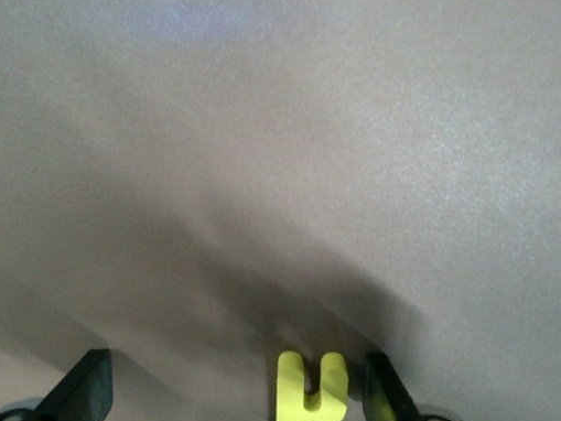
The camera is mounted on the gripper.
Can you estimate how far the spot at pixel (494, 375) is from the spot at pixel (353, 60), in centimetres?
Around 11.1 centimetres, point to point.

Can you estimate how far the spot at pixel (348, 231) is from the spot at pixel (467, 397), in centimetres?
Around 7.2 centimetres, point to point.

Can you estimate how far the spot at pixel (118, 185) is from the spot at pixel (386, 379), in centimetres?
Around 10.0 centimetres, point to point.

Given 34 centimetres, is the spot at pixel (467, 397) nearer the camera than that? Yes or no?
Yes.

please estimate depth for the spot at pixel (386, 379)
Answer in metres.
About 0.131 metres.

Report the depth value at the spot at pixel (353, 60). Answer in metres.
Somewhere near 0.115 metres.

